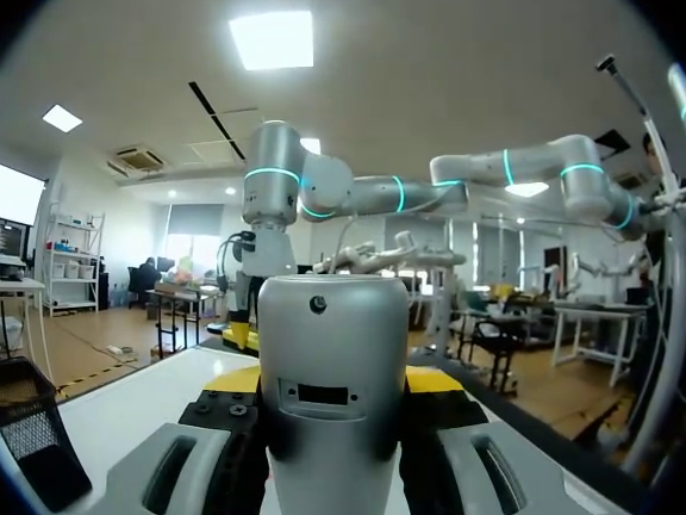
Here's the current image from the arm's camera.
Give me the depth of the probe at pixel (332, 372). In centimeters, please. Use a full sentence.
The camera sees the probe at pixel (332, 372) at a depth of 7.2cm.
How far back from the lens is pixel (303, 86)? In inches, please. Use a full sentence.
Measured from the camera, pixel (303, 86) is 75.3in away.
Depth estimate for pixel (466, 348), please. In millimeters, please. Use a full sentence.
Looking through the camera, pixel (466, 348) is about 2874mm away.
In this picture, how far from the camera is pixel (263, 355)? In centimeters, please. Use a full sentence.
Pixel (263, 355) sits 8.1cm from the camera.
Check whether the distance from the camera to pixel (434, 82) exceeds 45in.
Yes
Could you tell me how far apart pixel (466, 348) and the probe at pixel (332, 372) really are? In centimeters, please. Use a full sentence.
The distance from pixel (466, 348) to the probe at pixel (332, 372) is 343.7cm.
